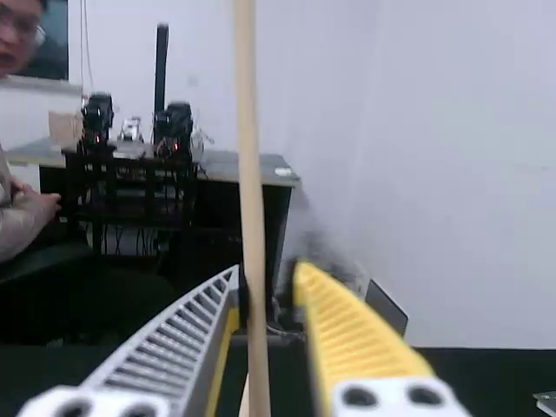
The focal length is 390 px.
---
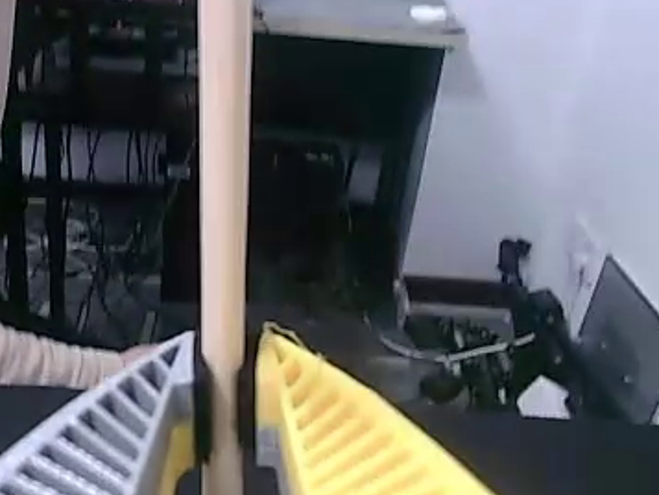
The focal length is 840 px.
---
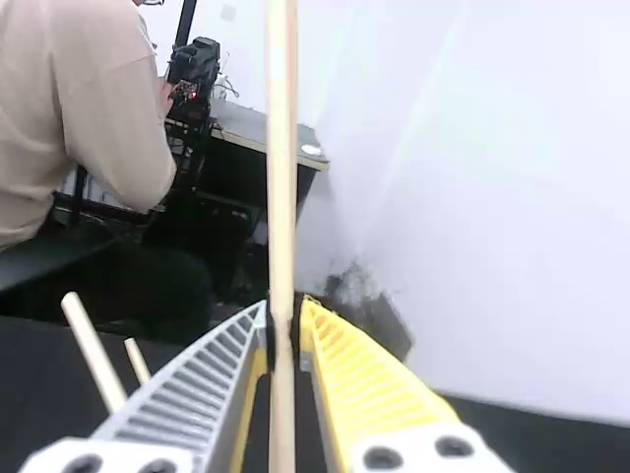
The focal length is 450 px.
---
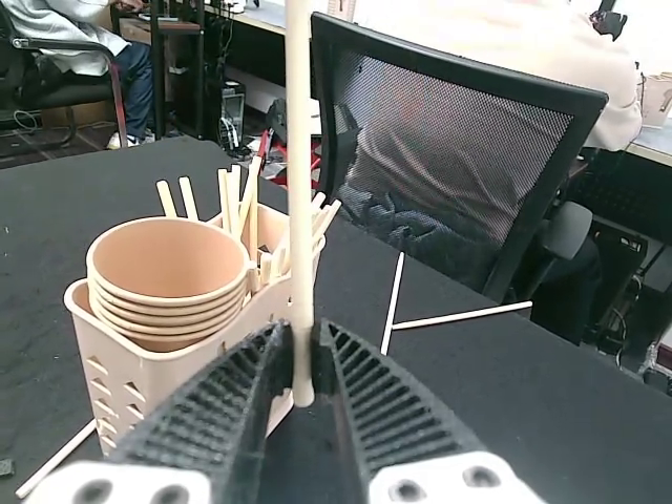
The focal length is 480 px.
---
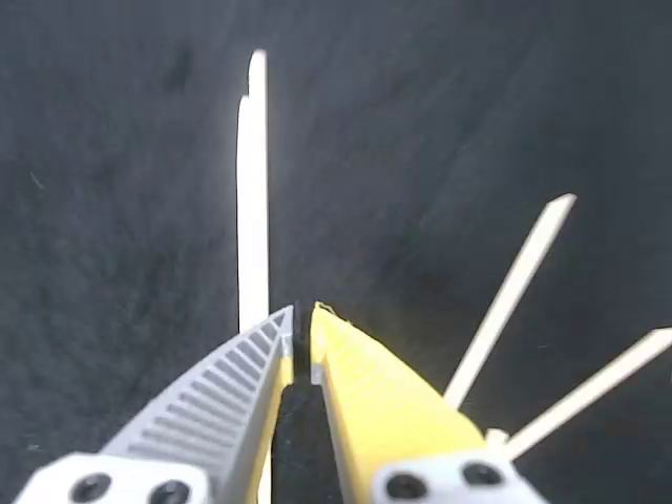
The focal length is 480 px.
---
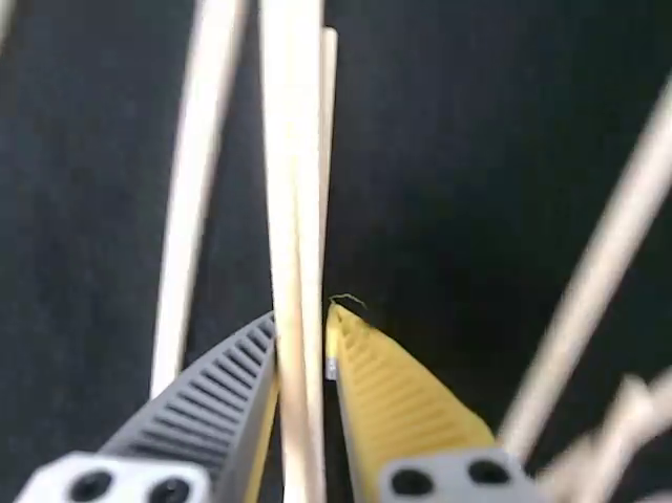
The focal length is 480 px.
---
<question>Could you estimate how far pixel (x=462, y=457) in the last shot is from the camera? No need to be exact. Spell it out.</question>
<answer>Eight centimetres.</answer>
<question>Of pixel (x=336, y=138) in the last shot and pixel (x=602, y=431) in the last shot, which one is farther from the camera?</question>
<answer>Pixel (x=602, y=431) in the last shot.</answer>
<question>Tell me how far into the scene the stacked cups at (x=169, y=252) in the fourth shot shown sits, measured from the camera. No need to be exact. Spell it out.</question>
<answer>Twenty-six centimetres.</answer>
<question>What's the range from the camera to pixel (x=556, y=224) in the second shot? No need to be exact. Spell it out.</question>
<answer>One hundred eighty centimetres.</answer>
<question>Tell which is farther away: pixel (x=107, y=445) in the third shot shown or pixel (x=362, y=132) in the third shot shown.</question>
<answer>Pixel (x=362, y=132) in the third shot shown.</answer>
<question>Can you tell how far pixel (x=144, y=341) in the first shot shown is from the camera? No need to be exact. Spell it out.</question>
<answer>Nine centimetres.</answer>
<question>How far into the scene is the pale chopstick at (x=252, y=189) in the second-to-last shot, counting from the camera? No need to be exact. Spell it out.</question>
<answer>Nineteen centimetres.</answer>
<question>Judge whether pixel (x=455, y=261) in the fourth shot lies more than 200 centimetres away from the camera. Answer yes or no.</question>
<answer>No.</answer>
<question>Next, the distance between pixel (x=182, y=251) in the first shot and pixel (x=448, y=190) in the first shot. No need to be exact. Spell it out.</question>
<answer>One hundred four centimetres.</answer>
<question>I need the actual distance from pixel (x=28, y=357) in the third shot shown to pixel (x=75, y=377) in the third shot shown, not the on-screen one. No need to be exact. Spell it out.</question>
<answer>Five centimetres.</answer>
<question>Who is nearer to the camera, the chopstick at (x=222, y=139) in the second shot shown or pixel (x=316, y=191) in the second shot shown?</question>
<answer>The chopstick at (x=222, y=139) in the second shot shown.</answer>
